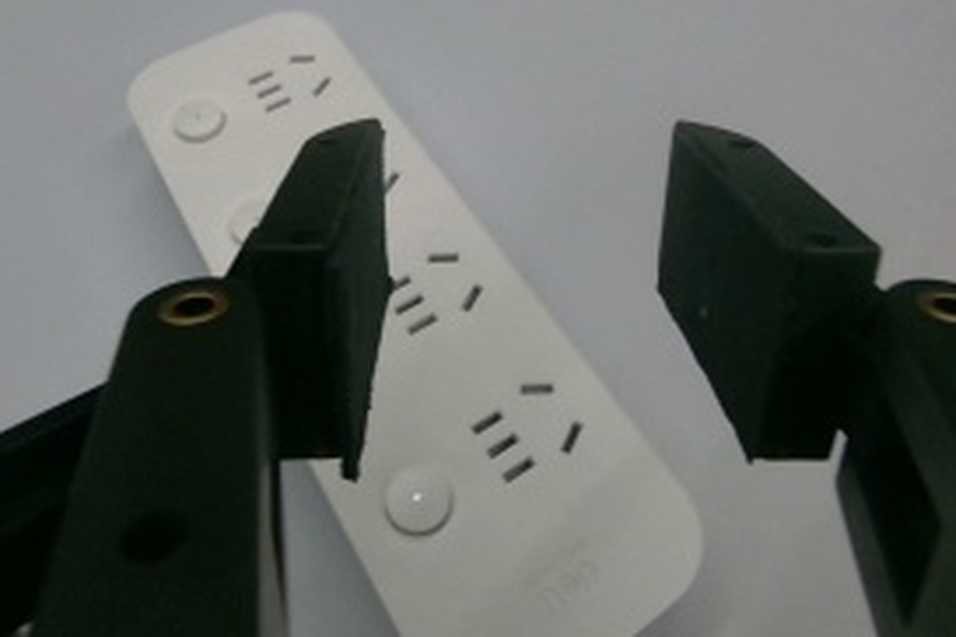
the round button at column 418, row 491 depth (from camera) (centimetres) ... 17
